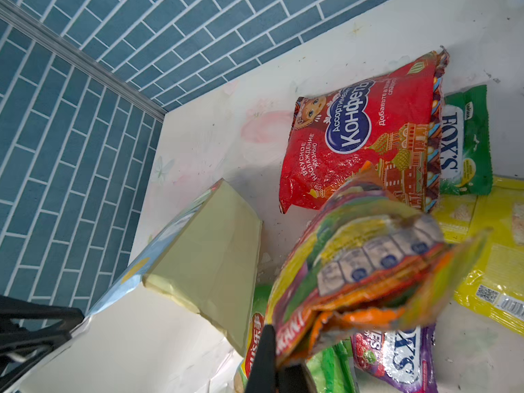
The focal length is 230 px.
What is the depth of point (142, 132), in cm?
80.0
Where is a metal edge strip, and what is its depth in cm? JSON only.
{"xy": [76, 56], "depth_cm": 63.7}
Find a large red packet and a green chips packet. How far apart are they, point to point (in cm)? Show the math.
Large red packet: pixel (374, 122), depth: about 29.9 cm
Green chips packet: pixel (465, 119), depth: about 28.7 cm
Offset in the image plane: about 10.8 cm
Depth offset = 29.9 - 28.7 = 1.2 cm
Straight-line distance = sqrt(offset in the image plane^2 + depth offset^2) = sqrt(10.8^2 + 1.2^2) = 10.9 cm
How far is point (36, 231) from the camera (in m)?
0.562
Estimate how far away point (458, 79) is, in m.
0.338
